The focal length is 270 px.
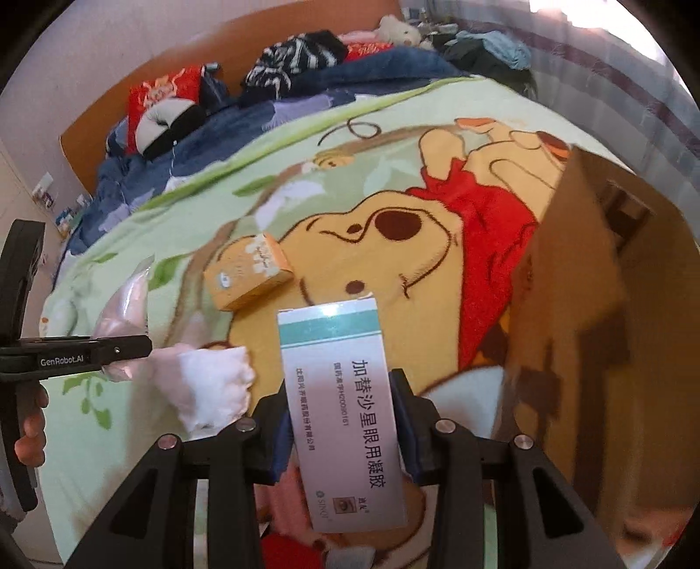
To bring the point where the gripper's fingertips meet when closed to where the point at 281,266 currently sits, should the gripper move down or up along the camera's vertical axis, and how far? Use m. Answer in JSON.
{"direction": "up", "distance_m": 0.070}

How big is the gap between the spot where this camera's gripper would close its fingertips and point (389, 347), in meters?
0.109

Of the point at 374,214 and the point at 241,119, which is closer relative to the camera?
the point at 374,214

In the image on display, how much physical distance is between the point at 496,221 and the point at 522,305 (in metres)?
0.136

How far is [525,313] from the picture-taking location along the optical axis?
183 millimetres

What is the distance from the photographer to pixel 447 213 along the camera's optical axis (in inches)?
11.48

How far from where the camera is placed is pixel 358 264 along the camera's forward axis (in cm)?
27.1

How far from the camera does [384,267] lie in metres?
0.266

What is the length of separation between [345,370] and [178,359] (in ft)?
0.675

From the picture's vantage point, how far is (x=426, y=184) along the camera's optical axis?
0.325m

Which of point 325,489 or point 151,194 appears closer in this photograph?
point 325,489

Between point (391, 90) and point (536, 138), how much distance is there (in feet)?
1.392

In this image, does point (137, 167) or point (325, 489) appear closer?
point (325, 489)

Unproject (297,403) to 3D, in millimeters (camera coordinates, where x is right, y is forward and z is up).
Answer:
(-17, 91, -36)

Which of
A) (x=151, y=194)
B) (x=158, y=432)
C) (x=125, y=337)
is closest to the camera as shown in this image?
(x=125, y=337)

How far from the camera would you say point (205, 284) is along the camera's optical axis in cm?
29.5

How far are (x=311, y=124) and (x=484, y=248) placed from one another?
433 millimetres

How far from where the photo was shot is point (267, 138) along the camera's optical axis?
46.5cm

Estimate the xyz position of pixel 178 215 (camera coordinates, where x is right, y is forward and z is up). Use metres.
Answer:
(-0.316, 0.424, 0.165)

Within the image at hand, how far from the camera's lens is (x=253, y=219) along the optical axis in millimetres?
344

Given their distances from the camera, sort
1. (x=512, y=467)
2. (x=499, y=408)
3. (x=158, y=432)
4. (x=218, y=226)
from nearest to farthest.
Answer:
(x=512, y=467)
(x=499, y=408)
(x=158, y=432)
(x=218, y=226)

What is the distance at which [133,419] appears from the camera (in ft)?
0.769

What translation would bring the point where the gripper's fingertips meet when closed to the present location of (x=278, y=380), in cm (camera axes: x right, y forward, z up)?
(-6.2, 10.5, -3.4)

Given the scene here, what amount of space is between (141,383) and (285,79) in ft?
2.973

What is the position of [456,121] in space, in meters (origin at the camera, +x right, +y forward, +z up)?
(0.234, 0.435, 0.380)

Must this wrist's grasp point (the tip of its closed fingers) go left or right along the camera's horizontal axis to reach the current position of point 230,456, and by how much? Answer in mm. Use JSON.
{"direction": "left", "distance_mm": 34}

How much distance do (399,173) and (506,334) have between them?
0.256 metres
